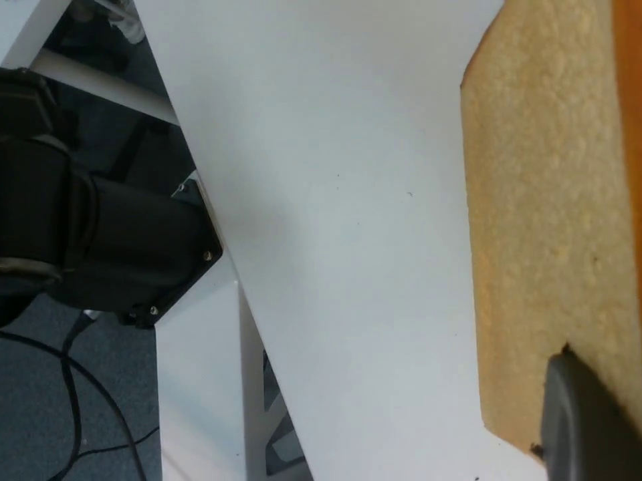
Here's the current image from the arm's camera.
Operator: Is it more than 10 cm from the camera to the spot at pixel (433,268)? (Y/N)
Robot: Y
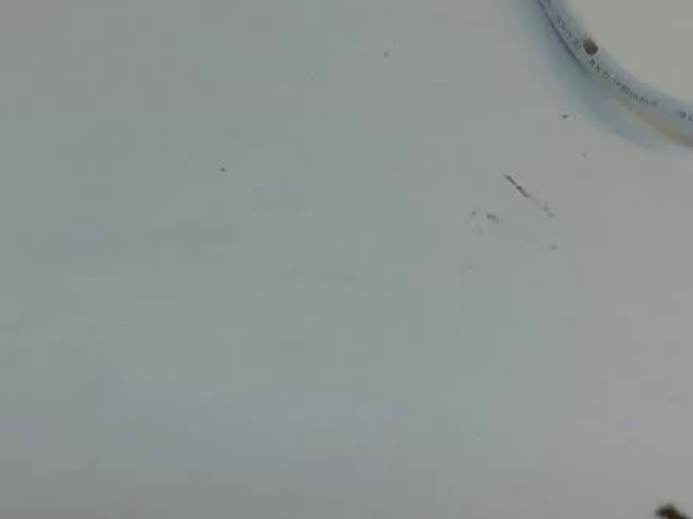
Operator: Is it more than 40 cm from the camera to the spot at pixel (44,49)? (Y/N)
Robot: N
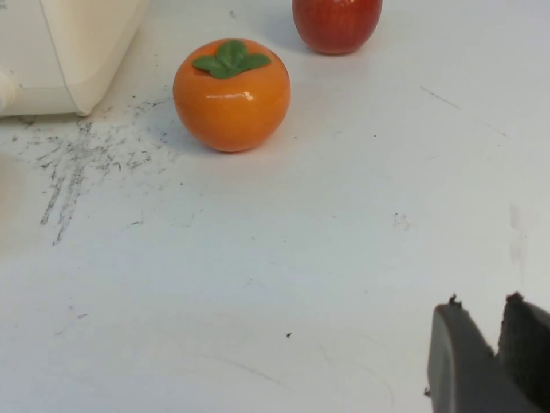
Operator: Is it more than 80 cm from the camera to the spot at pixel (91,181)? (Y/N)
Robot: N
